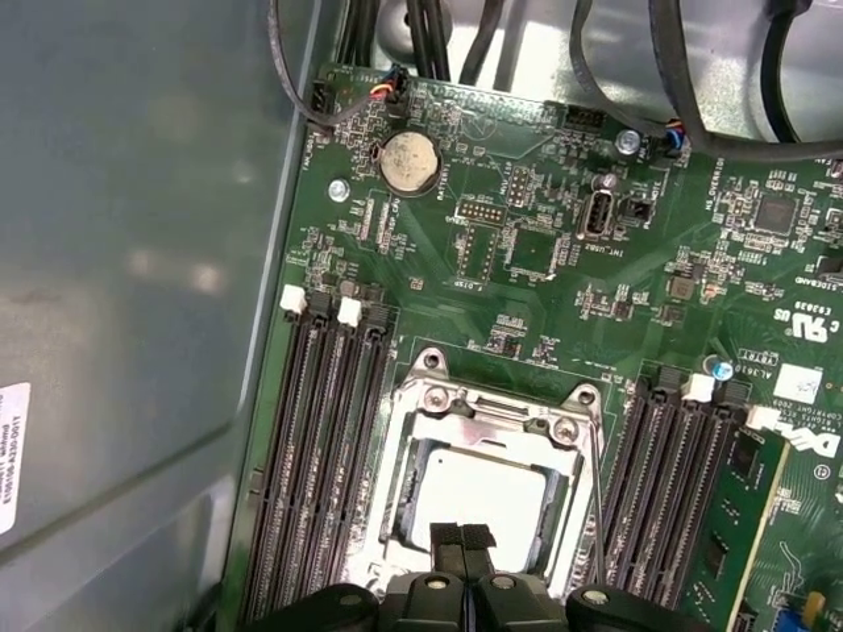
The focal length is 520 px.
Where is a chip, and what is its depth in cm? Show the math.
Location: (777, 211)
Edges: (758, 210), (793, 219)
Size in pixels = √((793 − 758)² + (219 − 210)²) = 36 px
True size ≈ 1.1 cm
Depth = focal length × true size / size in pixels = 520 × 1.1 / 36 = 15.9 cm
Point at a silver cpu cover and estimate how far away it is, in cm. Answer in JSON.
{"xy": [476, 454], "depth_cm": 18.3}
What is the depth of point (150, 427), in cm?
14.0
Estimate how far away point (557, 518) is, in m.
0.19
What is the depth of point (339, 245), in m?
0.19
